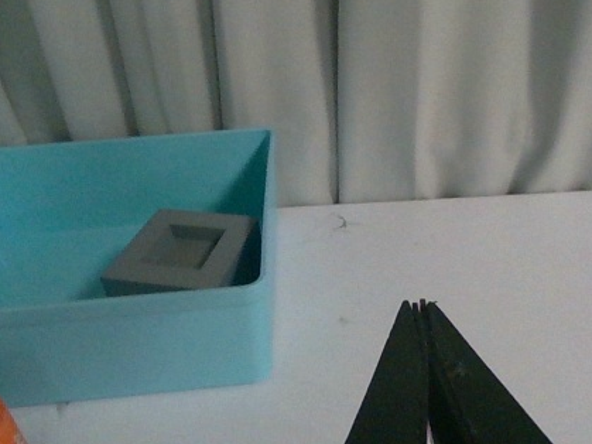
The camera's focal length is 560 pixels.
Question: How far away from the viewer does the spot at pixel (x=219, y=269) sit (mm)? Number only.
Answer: 415

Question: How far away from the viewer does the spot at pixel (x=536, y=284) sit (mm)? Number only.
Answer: 491

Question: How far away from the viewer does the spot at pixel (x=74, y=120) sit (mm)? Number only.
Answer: 557

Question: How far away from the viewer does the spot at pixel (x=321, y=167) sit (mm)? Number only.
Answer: 596

